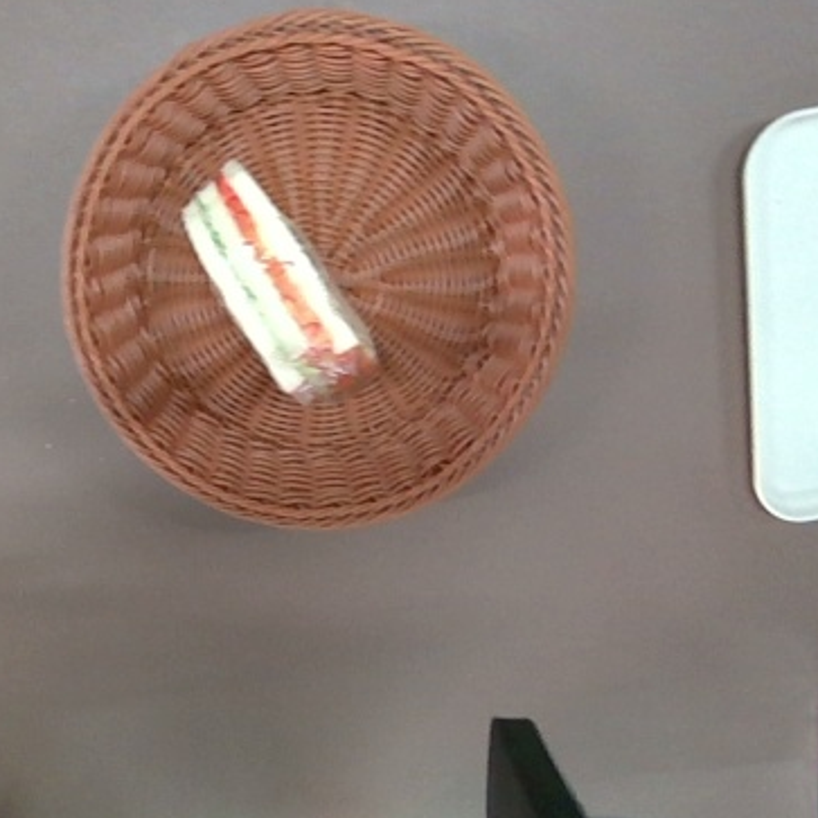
Question: Which direction of camera yaw, left or right, would bring the sandwich closer to the middle of the image?
Answer: left

Question: If someone wrote a plus sign in front of their answer for the length of the sandwich minus the length of the basket @ <478, 381>, did they err?
Answer: yes

